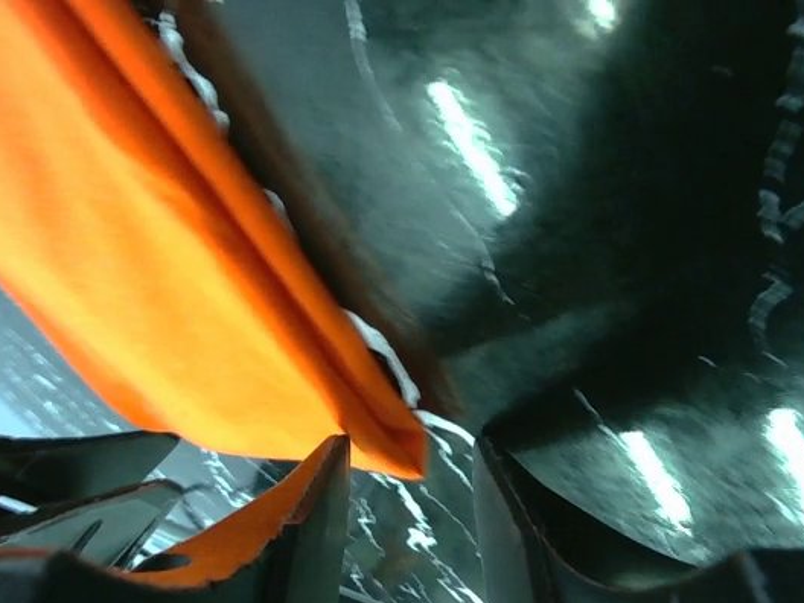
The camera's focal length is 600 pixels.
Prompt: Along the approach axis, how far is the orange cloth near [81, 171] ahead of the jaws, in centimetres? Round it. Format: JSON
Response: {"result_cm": 4}

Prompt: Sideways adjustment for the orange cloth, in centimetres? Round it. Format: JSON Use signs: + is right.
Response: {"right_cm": -8}

